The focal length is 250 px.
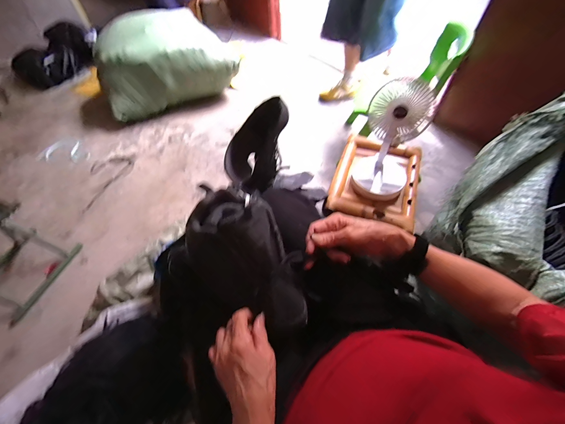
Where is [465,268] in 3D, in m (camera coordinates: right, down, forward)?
(0.270, 0.083, 0.370)

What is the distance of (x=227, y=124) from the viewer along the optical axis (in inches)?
59.23

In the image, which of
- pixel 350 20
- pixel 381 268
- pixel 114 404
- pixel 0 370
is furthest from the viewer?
pixel 350 20

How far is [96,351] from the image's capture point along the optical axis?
0.643 meters

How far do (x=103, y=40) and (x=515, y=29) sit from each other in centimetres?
182.8

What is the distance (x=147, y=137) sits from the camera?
56.80 inches

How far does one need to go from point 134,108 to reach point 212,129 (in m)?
0.472

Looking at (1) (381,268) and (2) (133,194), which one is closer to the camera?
(1) (381,268)

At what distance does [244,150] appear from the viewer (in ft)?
2.200

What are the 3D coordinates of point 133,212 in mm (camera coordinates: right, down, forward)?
(-668, 4, 1123)

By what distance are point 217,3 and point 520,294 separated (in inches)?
110.70

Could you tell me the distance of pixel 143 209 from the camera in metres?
1.128

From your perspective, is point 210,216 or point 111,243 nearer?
point 210,216

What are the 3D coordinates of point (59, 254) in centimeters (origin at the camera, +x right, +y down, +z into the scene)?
(-87.5, 16.7, 98.6)

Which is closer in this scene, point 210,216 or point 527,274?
point 210,216

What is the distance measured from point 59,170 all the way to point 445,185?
1.919 m

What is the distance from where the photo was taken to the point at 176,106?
5.357 ft

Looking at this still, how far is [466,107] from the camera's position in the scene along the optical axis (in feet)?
4.492

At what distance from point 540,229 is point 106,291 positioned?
1.110 m

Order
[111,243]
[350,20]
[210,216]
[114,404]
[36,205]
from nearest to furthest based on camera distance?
[210,216]
[114,404]
[111,243]
[36,205]
[350,20]

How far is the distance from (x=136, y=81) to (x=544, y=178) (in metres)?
1.733

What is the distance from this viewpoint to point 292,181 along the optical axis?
71.3 centimetres

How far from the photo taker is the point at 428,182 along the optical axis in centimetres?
118.4
